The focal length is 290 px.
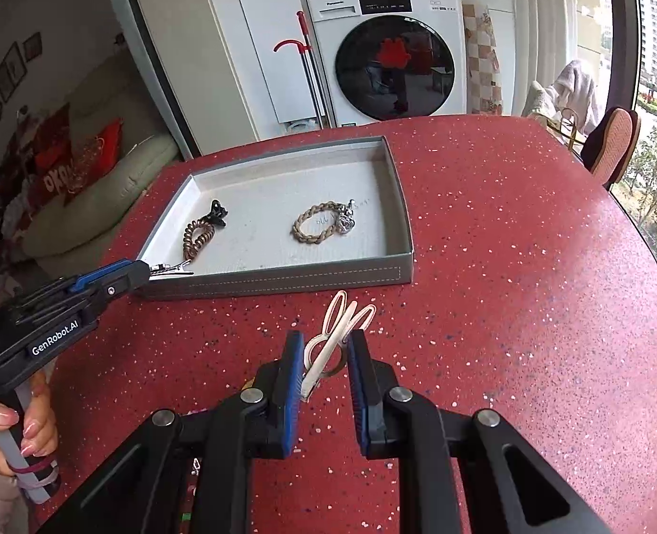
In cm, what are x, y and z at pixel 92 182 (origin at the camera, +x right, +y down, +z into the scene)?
(-105.8, -38.0, 95.5)

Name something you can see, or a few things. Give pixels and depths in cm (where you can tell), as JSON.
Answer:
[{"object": "pale pink-and-white hair clip", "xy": [331, 351]}, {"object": "red speckled table", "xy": [521, 299], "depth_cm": 20.3}]

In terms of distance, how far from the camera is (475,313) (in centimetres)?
20.7

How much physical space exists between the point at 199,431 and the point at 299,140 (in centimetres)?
48.3

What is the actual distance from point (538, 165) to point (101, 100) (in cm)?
185.6

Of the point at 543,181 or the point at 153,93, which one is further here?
the point at 153,93

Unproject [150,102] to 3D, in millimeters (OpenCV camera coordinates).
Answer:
(-854, -793, 1052)

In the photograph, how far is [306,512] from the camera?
0.137m

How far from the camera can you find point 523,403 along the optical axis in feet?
0.500

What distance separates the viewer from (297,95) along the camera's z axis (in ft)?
3.702

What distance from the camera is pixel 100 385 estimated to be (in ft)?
0.734

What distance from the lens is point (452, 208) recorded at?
287mm

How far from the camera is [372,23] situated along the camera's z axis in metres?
0.824

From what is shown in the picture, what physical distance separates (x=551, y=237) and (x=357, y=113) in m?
1.116

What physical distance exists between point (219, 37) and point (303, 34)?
0.936 ft

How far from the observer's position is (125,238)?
1.305 feet

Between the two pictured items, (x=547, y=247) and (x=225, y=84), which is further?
(x=225, y=84)
